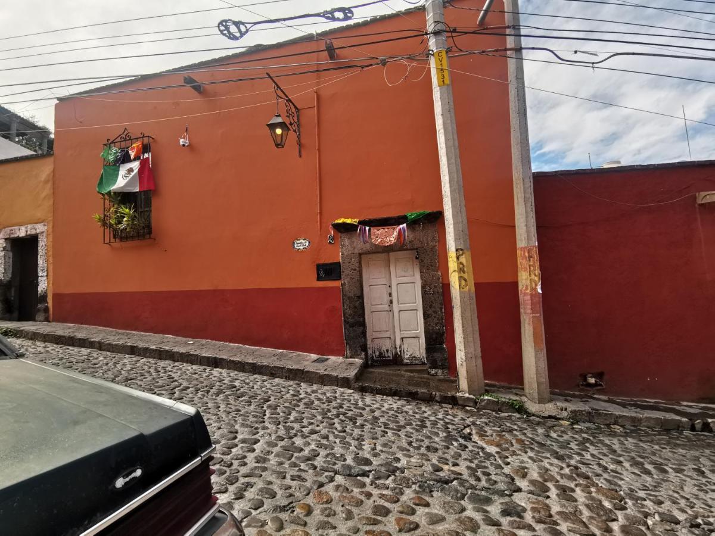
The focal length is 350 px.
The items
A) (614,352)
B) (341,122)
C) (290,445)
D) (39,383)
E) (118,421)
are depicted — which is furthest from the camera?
(341,122)

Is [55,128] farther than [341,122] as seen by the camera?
Yes

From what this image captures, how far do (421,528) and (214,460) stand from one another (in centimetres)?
166

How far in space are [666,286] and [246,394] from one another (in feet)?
21.1

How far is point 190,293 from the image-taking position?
7.12 m

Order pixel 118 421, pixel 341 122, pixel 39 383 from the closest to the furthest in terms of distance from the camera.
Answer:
pixel 118 421 → pixel 39 383 → pixel 341 122

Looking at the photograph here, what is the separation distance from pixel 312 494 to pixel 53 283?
9.06 meters

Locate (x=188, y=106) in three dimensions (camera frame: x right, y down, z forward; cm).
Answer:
(-362, -346, 743)

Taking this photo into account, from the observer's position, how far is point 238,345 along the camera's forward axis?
264 inches

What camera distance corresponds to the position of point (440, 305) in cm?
584

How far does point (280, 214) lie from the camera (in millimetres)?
6703

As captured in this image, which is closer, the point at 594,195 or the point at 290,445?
the point at 290,445

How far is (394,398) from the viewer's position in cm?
495

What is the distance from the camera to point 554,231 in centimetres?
567

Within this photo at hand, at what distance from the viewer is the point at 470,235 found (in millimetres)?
5777

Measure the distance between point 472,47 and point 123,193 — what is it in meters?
7.81

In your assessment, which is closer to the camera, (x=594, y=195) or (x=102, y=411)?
(x=102, y=411)

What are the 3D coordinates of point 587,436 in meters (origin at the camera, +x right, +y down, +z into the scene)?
(2.62, 1.93, 3.96)

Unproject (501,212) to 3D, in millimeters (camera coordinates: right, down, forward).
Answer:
(2364, -902, 5680)

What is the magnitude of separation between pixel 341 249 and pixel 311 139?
7.33 ft

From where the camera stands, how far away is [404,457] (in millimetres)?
3109

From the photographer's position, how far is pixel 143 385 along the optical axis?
449cm

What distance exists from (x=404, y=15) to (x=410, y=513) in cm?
729
